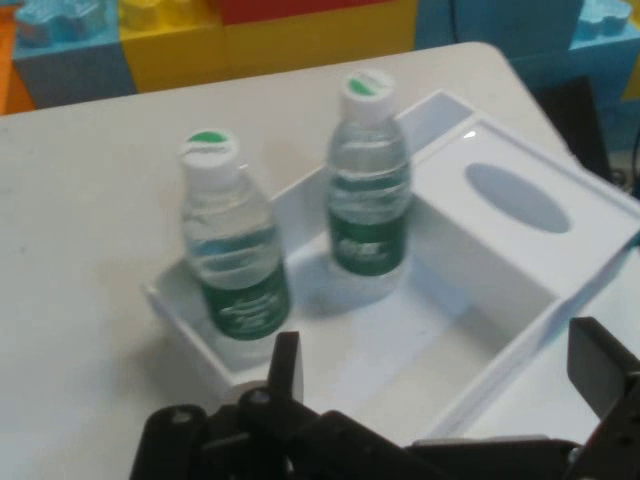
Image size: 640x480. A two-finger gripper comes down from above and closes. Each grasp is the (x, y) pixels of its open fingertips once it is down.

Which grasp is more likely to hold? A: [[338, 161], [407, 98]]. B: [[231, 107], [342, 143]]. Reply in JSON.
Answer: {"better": "A", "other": "finger_hits_object"}

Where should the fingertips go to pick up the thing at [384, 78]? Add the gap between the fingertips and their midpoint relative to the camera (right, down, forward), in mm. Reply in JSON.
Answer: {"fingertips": [[323, 132], [412, 138]], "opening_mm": 54, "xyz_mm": [29, -64, 371]}

